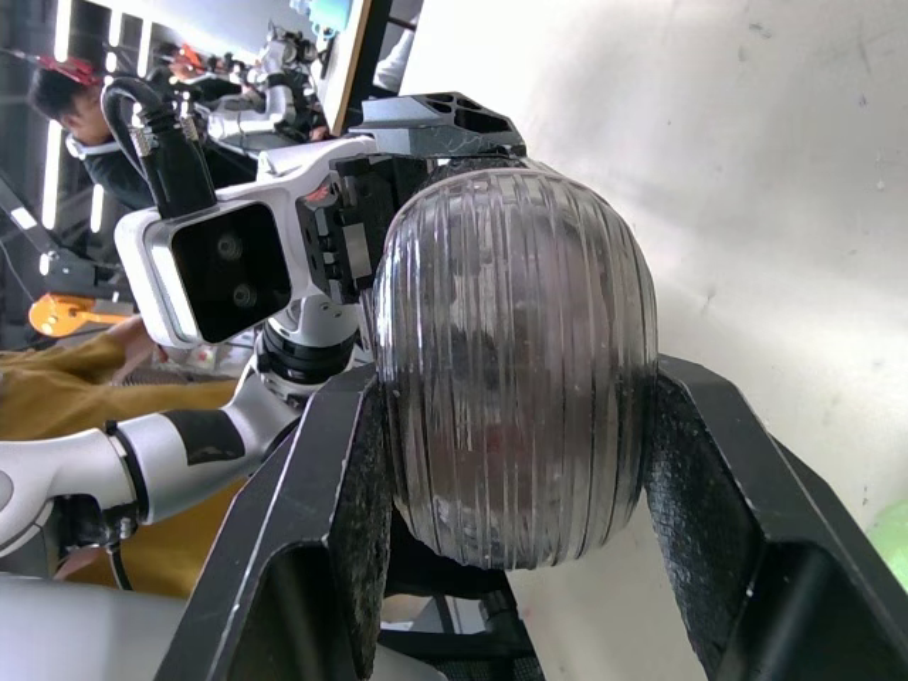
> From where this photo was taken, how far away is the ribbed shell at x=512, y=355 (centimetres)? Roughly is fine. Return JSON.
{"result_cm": 8}
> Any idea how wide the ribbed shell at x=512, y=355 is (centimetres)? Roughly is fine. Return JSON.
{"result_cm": 4}
